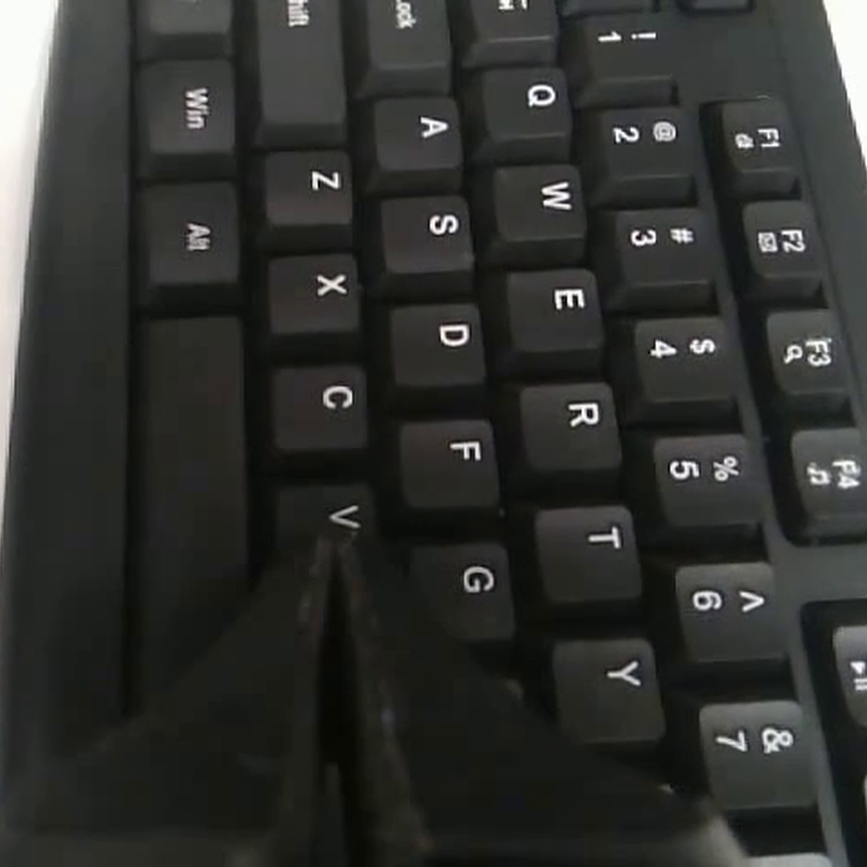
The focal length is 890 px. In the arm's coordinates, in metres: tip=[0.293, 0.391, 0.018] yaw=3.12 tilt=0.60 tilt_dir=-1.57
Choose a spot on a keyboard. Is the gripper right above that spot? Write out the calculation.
Keyboard: pixel (450, 336)
Going straight down, the gripper lands at: (332, 645)
Offset right in the picture ≈ 0.018 m
Offset up in the picture ≈ 0.047 m
Picture right, in the arm's axes = (cos(yaw), sin(yaw)) = (cos(3.12), sin(3.12)) = (-1.000, 0.022)
Picture up, in the arm's axes = (-sin(yaw), cos(yaw)) = (-0.022, -1.000)
Move = offset right × picture right + offset up × picture up = 0.018 × (-1.000, 0.022) + 0.047 × (-0.022, -1.000) = (-0.019, -0.047) m
Goal = tip + move = (0.293, 0.391) + (-0.019, -0.047) = (0.274, 0.344) m
Length of the move = √((-0.019)² + (-0.047)²) = 0.051 m
Lined up (within 0.02 m)? 0.051 ≥ 0.02, so no
